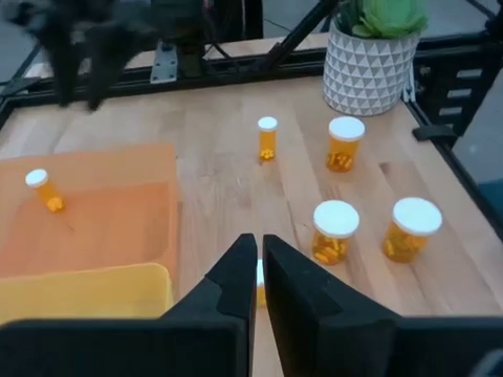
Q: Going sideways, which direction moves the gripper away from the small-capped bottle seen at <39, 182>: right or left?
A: right
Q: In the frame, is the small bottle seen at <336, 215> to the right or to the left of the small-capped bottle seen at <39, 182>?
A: right
